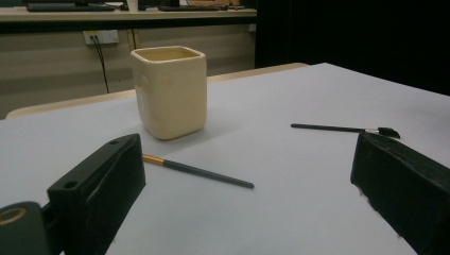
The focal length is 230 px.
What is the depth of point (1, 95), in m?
1.134
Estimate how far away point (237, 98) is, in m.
0.461
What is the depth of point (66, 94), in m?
1.295
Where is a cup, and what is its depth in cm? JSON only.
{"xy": [169, 67], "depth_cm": 26.9}
